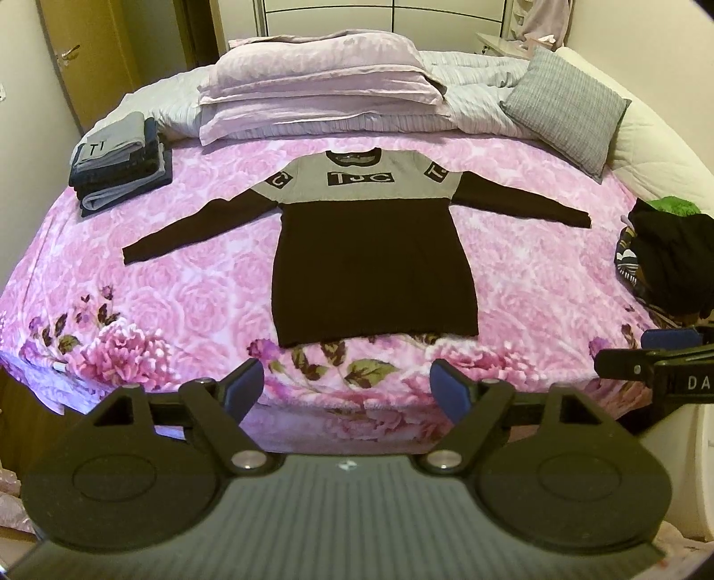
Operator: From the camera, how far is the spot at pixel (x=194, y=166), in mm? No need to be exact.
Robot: Around 870mm
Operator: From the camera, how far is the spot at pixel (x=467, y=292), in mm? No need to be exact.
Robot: Around 590mm
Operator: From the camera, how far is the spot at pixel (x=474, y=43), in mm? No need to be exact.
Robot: Around 1623mm
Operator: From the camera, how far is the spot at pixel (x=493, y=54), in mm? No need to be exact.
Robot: Around 1378mm
